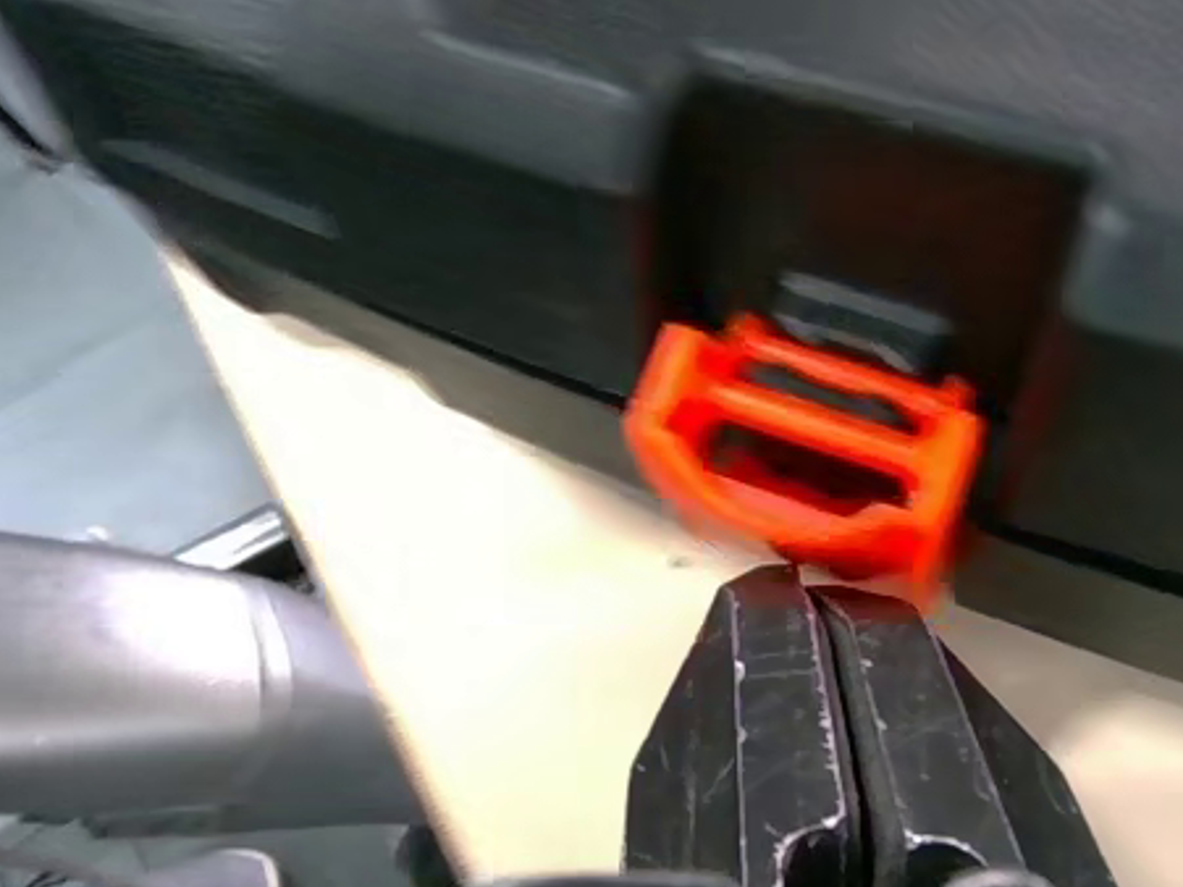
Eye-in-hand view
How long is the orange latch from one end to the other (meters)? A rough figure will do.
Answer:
Looks like 0.03 metres.
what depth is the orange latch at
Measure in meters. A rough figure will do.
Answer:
About 0.08 metres.
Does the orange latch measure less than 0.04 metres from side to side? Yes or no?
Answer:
yes
